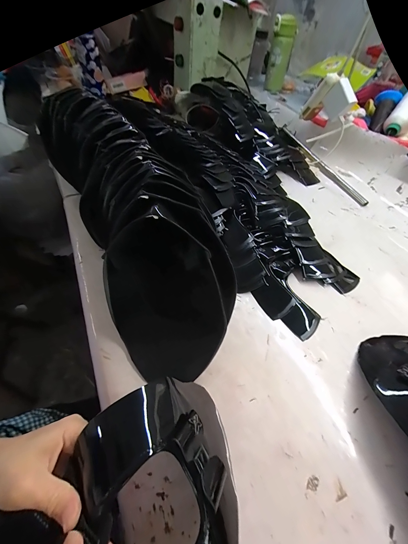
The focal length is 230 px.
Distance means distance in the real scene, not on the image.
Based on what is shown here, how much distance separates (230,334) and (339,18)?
1.28 metres

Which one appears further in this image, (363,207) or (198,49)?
(198,49)

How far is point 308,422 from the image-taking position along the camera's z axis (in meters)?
0.28

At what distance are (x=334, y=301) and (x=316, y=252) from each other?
3.66 inches

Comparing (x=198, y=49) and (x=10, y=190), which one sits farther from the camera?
(x=10, y=190)

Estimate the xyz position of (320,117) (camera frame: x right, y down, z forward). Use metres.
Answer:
(0.352, -0.467, 0.710)

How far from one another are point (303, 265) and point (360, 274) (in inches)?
4.61

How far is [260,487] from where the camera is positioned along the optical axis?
250 mm

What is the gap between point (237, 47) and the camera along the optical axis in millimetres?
768

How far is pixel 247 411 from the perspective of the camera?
29.1 centimetres

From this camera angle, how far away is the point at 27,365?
39.05 inches

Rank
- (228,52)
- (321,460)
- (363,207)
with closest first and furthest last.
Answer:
(321,460) < (363,207) < (228,52)

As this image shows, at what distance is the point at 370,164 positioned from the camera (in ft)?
1.97

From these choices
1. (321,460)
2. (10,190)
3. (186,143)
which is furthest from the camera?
(10,190)

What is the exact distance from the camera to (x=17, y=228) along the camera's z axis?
1.00 metres

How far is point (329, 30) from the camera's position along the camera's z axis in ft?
3.02

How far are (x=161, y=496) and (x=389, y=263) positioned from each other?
1.713 ft

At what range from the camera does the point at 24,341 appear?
0.98 metres

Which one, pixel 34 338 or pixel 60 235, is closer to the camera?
pixel 34 338

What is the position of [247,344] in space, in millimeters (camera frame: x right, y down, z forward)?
(64, 106, 345)

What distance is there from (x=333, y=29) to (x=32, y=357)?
5.919 ft

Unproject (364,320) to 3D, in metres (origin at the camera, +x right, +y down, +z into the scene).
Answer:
(0.258, 0.078, 0.377)

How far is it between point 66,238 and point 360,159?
1.18m
